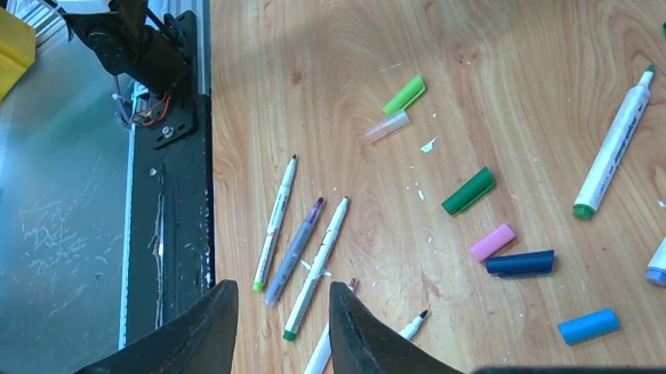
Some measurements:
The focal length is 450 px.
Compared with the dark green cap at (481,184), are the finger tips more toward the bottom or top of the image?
Bottom
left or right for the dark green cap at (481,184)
Right
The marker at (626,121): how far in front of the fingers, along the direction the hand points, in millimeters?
158 mm
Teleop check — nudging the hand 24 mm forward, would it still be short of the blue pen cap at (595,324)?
Yes
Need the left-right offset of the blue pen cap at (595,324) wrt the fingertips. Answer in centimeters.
18.0 cm right
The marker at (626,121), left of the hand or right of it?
Right
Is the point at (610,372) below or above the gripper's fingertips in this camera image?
Below
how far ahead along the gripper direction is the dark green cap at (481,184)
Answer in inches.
6.0 in
